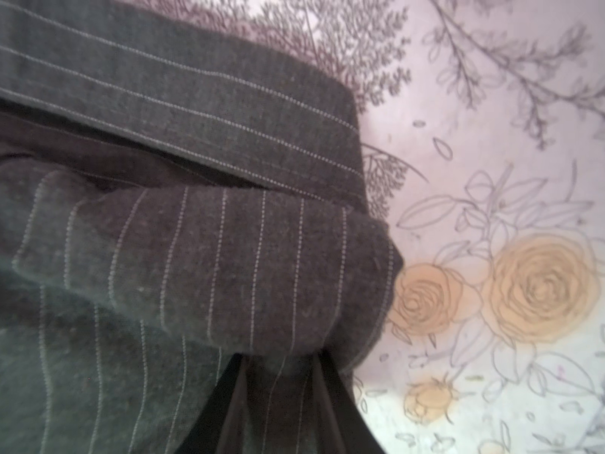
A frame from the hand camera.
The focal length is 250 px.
* **the spot at pixel (84,125) camera distance:** 8.3 cm
* **the spot at pixel (261,88) distance to camera:** 8.8 cm
* **the spot at pixel (340,351) range from camera:** 9.0 cm
